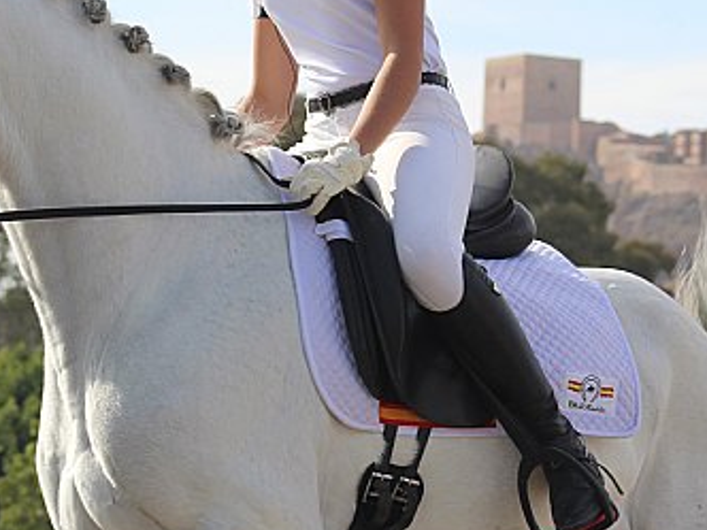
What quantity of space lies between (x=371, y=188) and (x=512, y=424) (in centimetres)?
76

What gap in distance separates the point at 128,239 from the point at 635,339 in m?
1.87

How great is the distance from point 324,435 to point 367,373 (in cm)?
20

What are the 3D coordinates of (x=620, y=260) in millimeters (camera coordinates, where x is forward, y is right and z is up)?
(69992, 8749, 140)

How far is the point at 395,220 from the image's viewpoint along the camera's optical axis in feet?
18.8

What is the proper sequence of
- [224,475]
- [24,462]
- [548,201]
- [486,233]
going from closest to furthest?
1. [224,475]
2. [486,233]
3. [24,462]
4. [548,201]

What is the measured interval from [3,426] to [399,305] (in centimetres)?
2951

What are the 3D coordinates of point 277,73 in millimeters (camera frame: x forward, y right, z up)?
(6456, -229, 580)

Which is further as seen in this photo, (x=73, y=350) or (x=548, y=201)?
(x=548, y=201)

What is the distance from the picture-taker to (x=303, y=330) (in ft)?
18.2

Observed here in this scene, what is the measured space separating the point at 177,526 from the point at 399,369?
2.55ft

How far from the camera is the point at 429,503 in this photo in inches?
230

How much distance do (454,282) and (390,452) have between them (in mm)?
483

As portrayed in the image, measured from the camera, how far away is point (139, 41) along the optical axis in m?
5.74

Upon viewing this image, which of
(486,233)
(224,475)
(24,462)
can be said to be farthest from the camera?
(24,462)

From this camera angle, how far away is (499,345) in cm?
580

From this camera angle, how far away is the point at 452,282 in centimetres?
568

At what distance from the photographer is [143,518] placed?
5309mm

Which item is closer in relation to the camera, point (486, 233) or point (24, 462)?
point (486, 233)

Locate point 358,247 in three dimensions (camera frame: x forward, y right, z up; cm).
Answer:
(567, 1, 5)

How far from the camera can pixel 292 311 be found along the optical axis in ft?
18.2

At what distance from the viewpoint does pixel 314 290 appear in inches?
221

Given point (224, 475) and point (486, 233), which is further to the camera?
point (486, 233)
